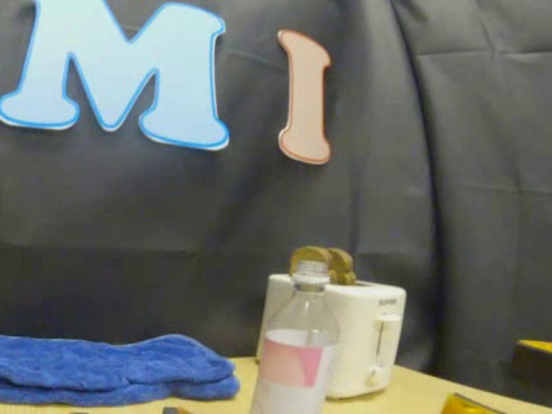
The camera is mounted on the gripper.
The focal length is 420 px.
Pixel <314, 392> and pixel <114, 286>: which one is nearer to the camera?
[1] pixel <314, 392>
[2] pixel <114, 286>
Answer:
1
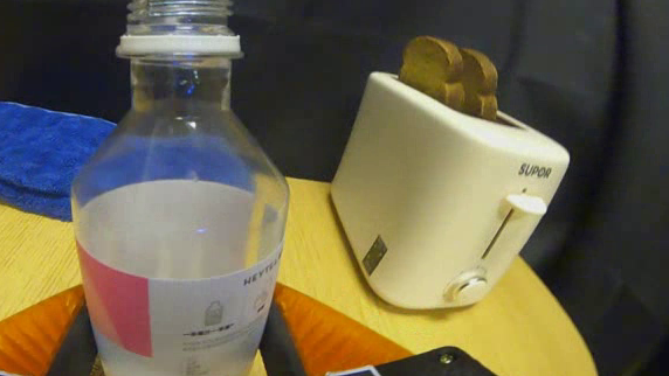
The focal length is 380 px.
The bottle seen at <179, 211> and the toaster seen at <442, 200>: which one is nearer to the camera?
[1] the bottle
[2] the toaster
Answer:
1
